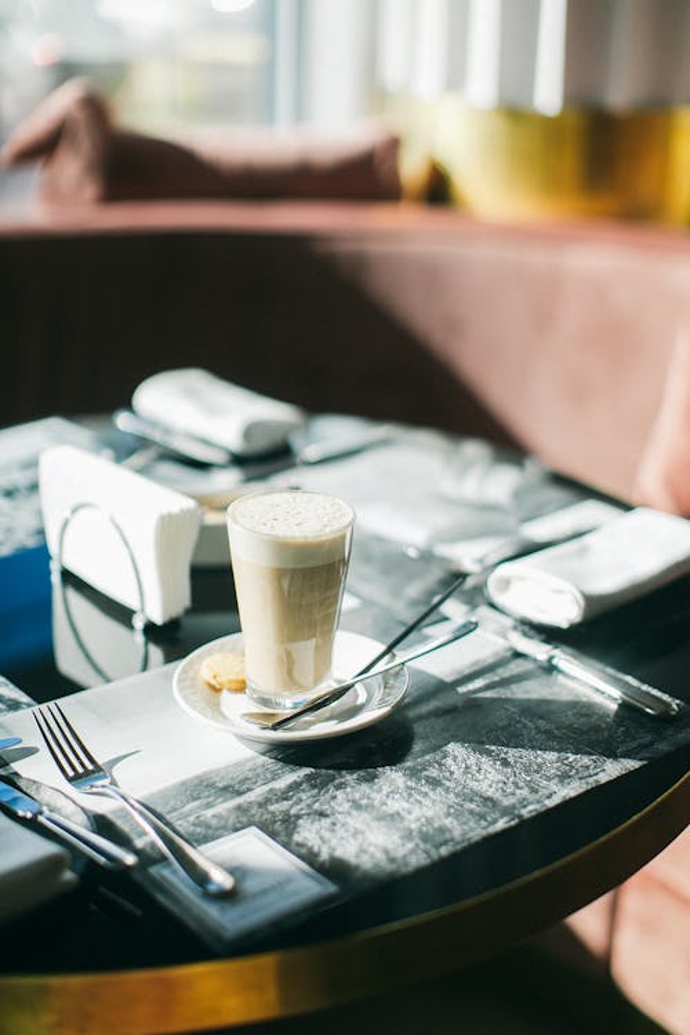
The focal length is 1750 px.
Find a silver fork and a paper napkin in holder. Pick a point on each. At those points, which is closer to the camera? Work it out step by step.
Silver fork: at (138, 810), depth: about 99.4 cm
Paper napkin in holder: at (119, 531), depth: about 125.5 cm
Compare the depths: 99.4 < 125.5
Closer to the camera: silver fork
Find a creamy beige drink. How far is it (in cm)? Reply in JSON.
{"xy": [289, 589], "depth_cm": 110.0}
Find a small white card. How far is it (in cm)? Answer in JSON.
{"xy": [254, 890], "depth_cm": 94.7}
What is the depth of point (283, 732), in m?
1.068
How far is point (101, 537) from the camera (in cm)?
127.3
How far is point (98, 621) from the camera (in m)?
1.255
